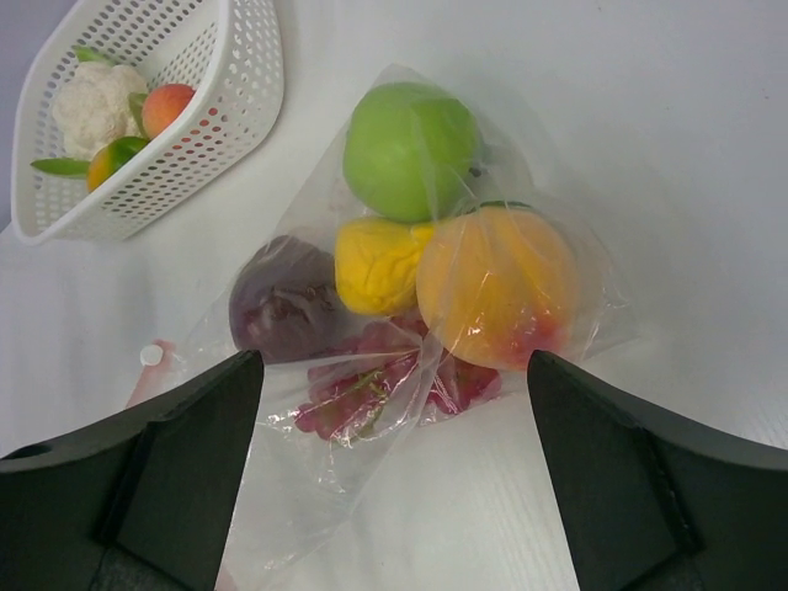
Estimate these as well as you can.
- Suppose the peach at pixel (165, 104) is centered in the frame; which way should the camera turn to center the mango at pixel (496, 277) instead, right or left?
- right
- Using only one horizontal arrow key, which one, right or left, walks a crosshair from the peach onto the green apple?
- right
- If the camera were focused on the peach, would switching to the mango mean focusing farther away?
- no
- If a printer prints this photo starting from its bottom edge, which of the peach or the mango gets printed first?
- the mango
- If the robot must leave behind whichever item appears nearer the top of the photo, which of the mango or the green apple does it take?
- the mango
